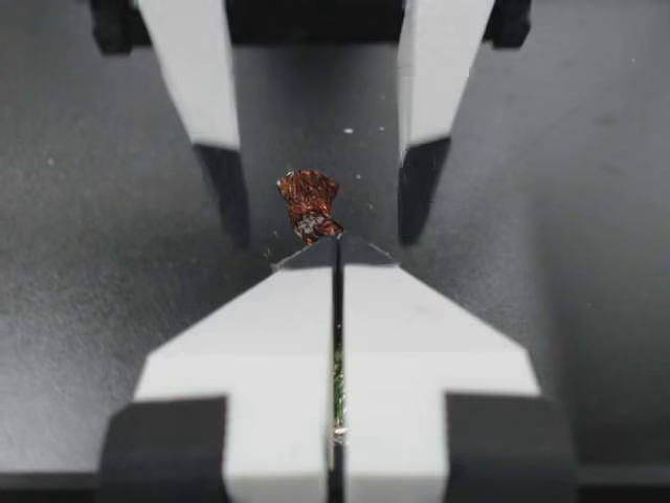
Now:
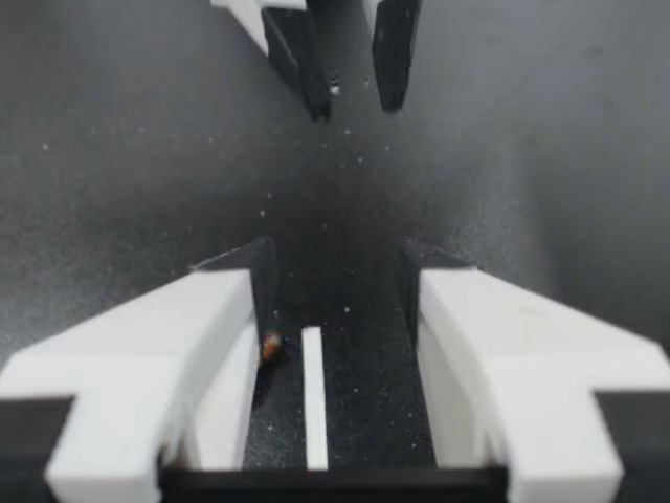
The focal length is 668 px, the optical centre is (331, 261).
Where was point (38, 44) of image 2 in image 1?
[50, 53]
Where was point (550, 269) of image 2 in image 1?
[552, 336]
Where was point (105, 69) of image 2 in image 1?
[117, 86]
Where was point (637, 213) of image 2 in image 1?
[640, 286]
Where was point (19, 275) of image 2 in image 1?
[14, 294]
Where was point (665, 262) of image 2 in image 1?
[665, 339]
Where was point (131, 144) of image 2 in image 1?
[139, 167]
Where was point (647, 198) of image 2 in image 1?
[651, 272]
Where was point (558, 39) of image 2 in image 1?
[573, 101]
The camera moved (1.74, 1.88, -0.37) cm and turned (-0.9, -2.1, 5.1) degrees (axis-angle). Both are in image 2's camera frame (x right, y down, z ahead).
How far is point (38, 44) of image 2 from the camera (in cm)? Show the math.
In image 1: (50, 53)
Lens distortion: small
Without the rotation = (50, 53) rotated by (0.9, 2.1, -5.1) degrees = (60, 69)
Disparity in y = 69 − 44 = 25 px
Pixels from centre = 69 − 261 = -192 px
Depth = (focal length × move down − pixels from centre × move ahead) / disparity = (668 × 1.88 − (-192) × (-0.37)) / 25 = (1255.84 − 71.04) / 25 = 1184.8 / 25 = 47.4 cm
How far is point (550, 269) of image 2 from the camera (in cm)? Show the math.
In image 1: (552, 336)
Lens distortion: small
Without the rotation = (552, 336) rotated by (0.9, 2.1, -5.1) degrees = (585, 305)
Disparity in y = 305 − 269 = 36 px
Pixels from centre = 305 − 261 = 44 px
Depth = (focal length × move down − pixels from centre × move ahead) / disparity = (668 × 1.88 − 44 × (-0.37)) / 36 = (1255.84 − (-16.28)) / 36 = 1272.12 / 36 = 35.3 cm
